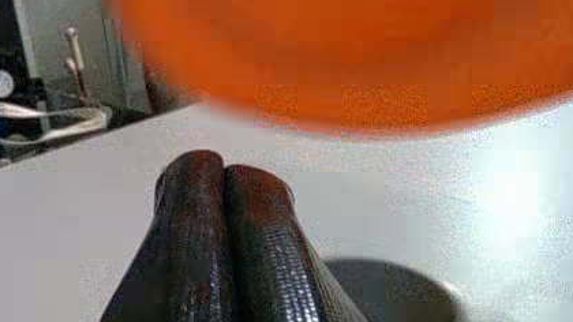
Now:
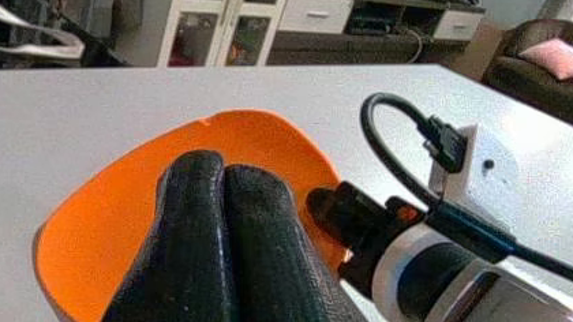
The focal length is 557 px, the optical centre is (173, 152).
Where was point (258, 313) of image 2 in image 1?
on the gripper
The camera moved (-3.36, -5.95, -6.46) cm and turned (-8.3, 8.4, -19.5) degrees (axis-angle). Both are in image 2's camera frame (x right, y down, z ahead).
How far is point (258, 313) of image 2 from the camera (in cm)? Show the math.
Match in image 1: it moves with the camera, so can't triangulate
Estimated depth ≈ 6.3 cm
